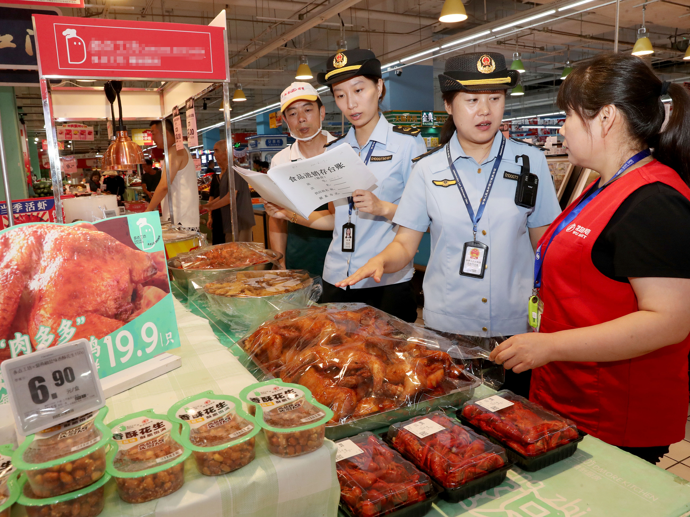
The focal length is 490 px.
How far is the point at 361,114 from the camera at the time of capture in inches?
97.6

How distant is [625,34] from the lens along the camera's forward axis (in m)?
16.5

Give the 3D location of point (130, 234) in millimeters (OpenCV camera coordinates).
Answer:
(-573, -64, 1289)

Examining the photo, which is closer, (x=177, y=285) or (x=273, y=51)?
(x=177, y=285)

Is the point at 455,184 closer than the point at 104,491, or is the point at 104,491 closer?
the point at 104,491

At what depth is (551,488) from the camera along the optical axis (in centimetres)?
104

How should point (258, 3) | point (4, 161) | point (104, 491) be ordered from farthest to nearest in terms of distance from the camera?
point (258, 3) → point (4, 161) → point (104, 491)

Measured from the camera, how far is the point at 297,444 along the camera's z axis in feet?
2.93

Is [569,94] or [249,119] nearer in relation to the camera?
[569,94]

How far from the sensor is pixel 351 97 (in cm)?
243

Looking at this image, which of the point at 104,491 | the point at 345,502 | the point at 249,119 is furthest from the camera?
the point at 249,119

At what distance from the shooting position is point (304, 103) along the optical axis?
10.7 feet

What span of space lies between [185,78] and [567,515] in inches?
103

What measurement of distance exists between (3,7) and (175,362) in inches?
198

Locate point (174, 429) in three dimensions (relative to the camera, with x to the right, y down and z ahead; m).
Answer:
(-0.32, 0.32, 0.91)

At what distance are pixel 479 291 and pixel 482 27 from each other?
9.06m

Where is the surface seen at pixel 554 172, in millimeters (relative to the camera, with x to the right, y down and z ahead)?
(2255, -926, 5251)

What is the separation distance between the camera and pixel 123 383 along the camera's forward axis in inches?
47.0

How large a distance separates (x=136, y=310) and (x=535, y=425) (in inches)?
41.2

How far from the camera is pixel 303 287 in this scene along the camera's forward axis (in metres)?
2.05

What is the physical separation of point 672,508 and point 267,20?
39.4ft

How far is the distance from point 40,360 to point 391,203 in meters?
1.77

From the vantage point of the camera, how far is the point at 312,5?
11802 mm
